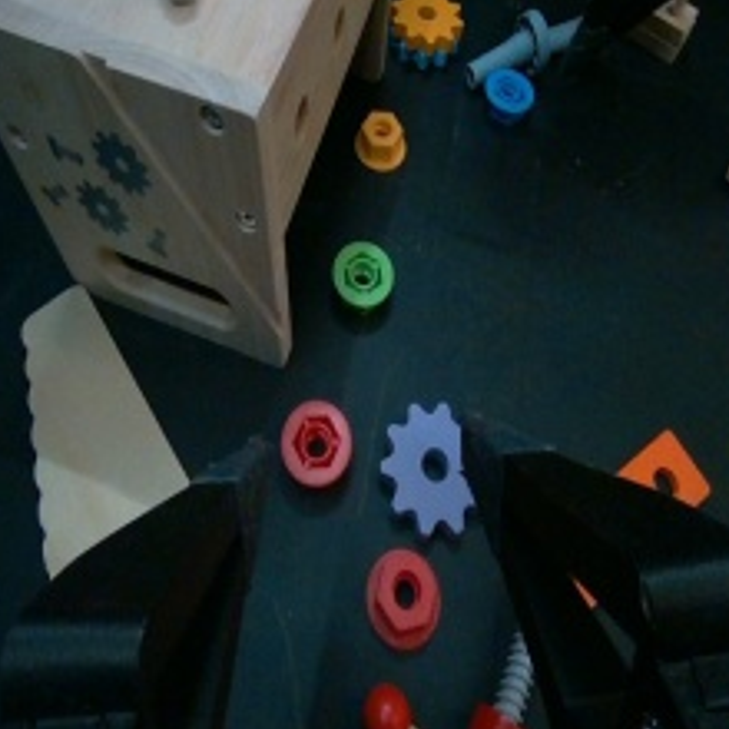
What's the additional depth of point (667, 356) compared with the wooden box at (180, 111)? Reply in plain English.
It's 11.3 centimetres deeper.

How far from the camera would you say point (395, 535) is? Reply in plain English.
Depth: 22.9 centimetres.

What's the range from the camera to point (432, 187)? Reply in plain English.
Maybe 30.3 centimetres.

